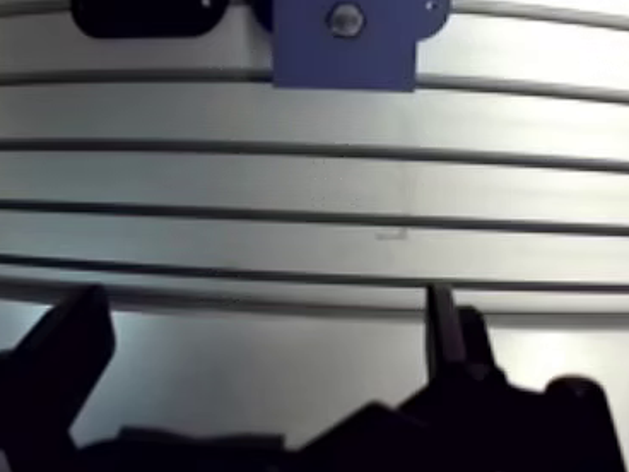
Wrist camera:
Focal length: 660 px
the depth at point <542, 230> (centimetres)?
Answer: Depth: 45 centimetres.
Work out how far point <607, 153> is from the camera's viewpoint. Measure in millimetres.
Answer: Approximately 409 millimetres.
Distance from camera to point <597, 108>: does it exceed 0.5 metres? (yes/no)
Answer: no
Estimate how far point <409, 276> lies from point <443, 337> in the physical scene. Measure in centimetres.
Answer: Around 34 centimetres, point to point.
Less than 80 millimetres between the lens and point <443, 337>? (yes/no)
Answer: no
